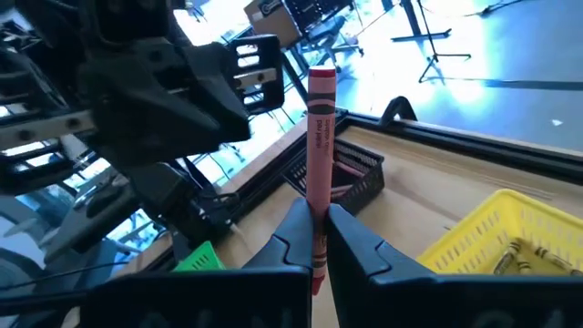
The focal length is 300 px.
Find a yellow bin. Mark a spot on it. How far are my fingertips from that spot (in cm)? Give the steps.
Where the fingertips would meet: pixel (325, 214), depth ≈ 10.9 cm
Yellow bin: pixel (511, 217), depth ≈ 26.6 cm
Forward = object depth - fingertip depth = 26.6 - 10.9 = 15.7 cm
Right of the fingertips ≈ 18.5 cm
Down from the fingertips ≈ 3.0 cm
Distance = √(forward² + right² + down²) = √(15.7² + 18.5² + 3.0²) = 24.4 cm
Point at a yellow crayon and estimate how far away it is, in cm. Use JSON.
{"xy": [508, 256], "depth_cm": 26.3}
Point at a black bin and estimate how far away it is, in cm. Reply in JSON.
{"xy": [351, 155], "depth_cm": 47.4}
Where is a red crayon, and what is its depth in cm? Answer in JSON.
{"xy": [322, 74], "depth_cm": 8.5}
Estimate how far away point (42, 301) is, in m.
0.456
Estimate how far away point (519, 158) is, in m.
0.331
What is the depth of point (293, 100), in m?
3.095
